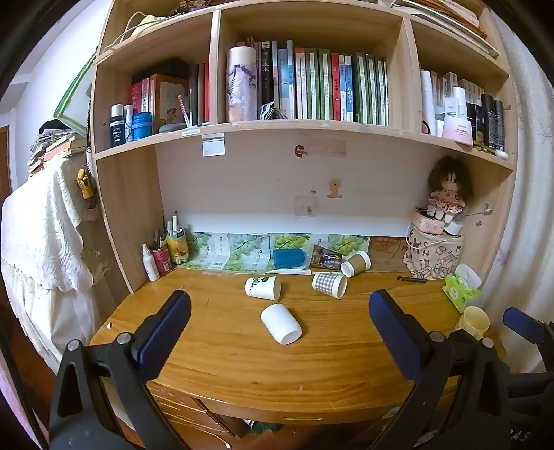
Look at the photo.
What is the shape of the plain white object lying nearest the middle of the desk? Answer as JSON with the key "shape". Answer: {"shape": "cylindrical"}
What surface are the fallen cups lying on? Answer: A wooden desk top
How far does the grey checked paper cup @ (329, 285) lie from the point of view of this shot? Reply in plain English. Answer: It's about 54.9 centimeters away.
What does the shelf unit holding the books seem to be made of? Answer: It seems to be made of light-coloured wood.
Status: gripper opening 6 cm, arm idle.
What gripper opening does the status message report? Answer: The reported gripper opening is 6 cm.
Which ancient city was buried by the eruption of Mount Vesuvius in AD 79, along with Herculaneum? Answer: Pompeii
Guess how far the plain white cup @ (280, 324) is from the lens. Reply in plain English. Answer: Its depth is about 43.0 centimeters.
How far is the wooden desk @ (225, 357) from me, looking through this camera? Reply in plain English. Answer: Roughly 39.5 centimeters.
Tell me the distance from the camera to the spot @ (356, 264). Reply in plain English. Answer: 63.7 centimeters from the camera.
